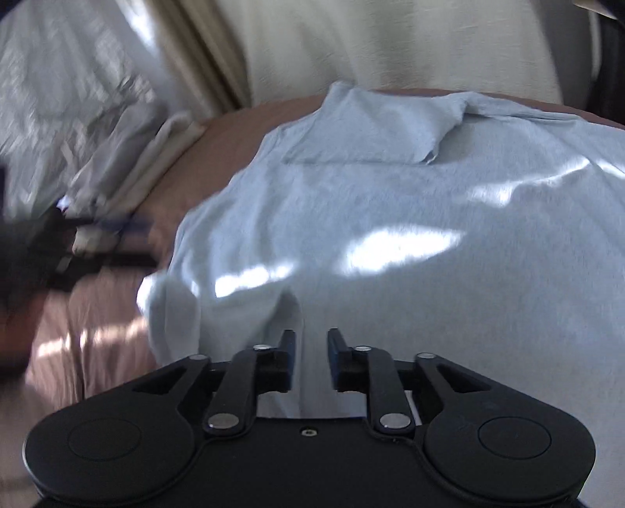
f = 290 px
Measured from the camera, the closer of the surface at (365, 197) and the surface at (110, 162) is the surface at (365, 197).
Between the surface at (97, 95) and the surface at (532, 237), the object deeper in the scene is the surface at (97, 95).
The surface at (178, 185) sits 0.45 metres from the camera.
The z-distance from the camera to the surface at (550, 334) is 0.13 metres.
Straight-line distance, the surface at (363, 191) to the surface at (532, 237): 0.16 metres.
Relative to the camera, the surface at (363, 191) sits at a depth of 0.26 metres.
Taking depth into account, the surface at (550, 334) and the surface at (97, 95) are 1.35 metres apart.
